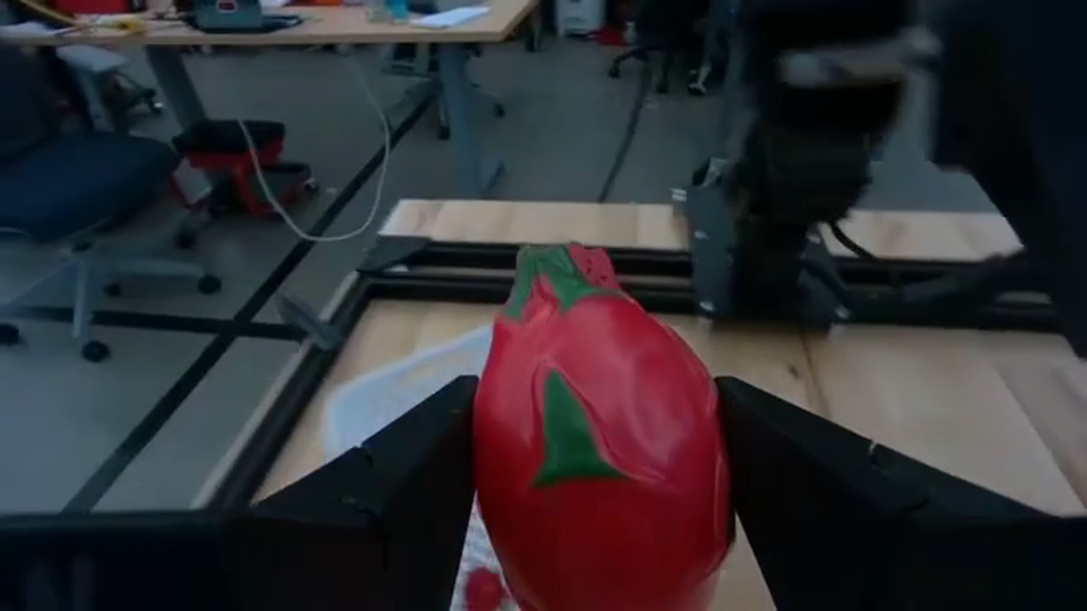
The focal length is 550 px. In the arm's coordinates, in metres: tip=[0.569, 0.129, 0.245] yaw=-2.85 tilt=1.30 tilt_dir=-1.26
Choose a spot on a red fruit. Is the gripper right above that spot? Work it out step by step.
Red fruit: pixel (598, 445)
Going straight down, the gripper lands at: (598, 406)
Offset right in the picture ≈ -0.001 m
Offset up in the picture ≈ -0.024 m
Picture right, in the arm's axes = (cos(yaw), sin(yaw)) = (cos(-2.85), sin(-2.85)) = (-0.958, -0.287)
Picture up, in the arm's axes = (-sin(yaw), cos(yaw)) = (0.287, -0.958)
Move = offset right * picture right + offset up * picture up = -0.001 * (-0.958, -0.287) + (-0.024) * (0.287, -0.958) = (-0.006, 0.023) m
New position = tip + move = (0.569, 0.129) + (-0.006, 0.023) = (0.563, 0.152) m
Distance to move = sqrt((-0.006)^2 + 0.023^2) = 0.024 m
Lined up (within 0.02 m)? 0.024 >= 0.02, so no
